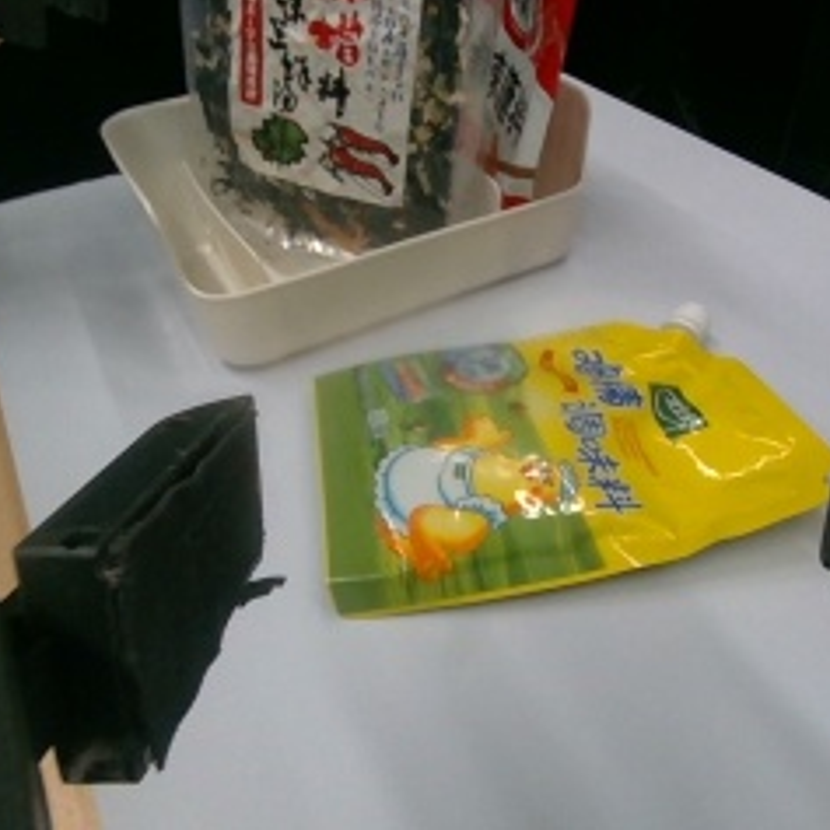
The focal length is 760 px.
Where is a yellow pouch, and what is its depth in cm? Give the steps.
Position in the image: (544, 464)
Edges: (326, 496), (804, 422)
Apparent size = √((804 - 326)² + (496 - 422)²) = 484 px
Real size ≈ 19.9 cm
Depth = focal length × real size / apparent size = 760 × 19.9 / 484 = 31.2 cm
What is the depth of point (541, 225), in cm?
41.3
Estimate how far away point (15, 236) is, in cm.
49.2
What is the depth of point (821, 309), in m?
0.41
